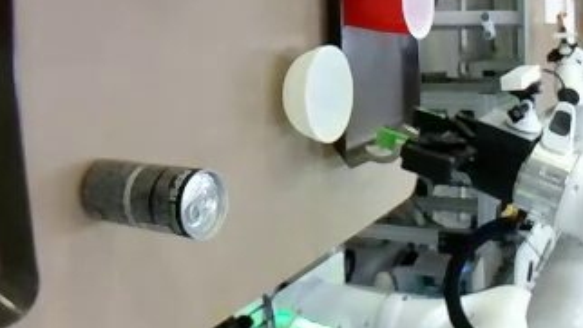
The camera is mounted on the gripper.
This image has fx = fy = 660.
[request] Measured side to side, is the can larger than 100 millimeters? True or false?
[reply] False.
[request] I want to know how far the can is from the camera. Use mm.
[reply] 508
